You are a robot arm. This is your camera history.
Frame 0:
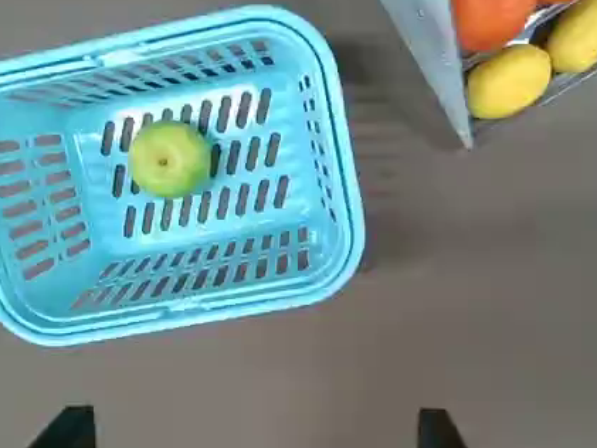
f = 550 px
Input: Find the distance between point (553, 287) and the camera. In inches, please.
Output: 25 in.
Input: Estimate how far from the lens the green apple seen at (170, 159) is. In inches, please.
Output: 21 in.
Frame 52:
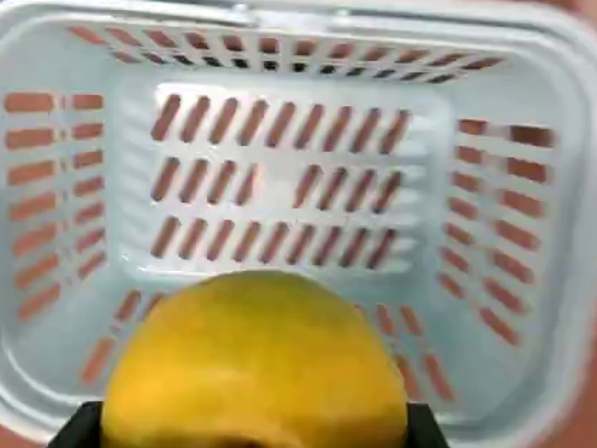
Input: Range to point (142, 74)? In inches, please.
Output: 16 in.
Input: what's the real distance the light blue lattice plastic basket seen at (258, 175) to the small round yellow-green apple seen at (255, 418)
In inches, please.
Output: 13 in.
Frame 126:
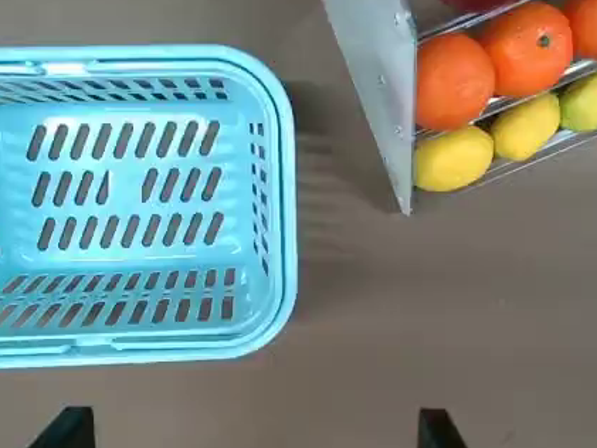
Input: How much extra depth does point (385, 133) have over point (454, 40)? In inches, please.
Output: 4 in.
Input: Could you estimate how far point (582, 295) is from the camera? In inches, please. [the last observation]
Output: 25 in.
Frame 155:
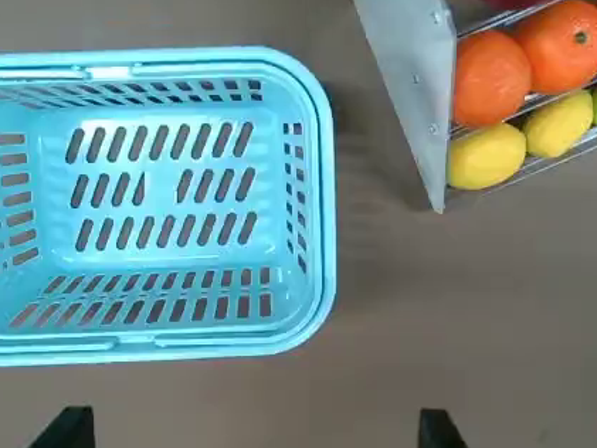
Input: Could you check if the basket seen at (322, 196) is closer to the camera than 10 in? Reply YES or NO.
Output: NO.
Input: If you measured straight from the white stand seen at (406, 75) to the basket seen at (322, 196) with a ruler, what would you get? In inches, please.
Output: 6 in.
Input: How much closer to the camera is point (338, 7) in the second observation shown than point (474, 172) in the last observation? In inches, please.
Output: 12 in.
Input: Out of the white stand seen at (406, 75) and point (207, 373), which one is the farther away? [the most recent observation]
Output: Point (207, 373).
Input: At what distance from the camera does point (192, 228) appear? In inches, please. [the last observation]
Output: 23 in.
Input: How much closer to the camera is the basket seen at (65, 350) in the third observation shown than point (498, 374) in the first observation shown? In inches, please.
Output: 9 in.
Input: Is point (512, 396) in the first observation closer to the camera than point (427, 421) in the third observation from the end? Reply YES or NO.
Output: NO.
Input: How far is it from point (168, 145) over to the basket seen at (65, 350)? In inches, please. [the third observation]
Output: 9 in.
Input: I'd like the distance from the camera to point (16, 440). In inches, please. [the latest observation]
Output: 24 in.
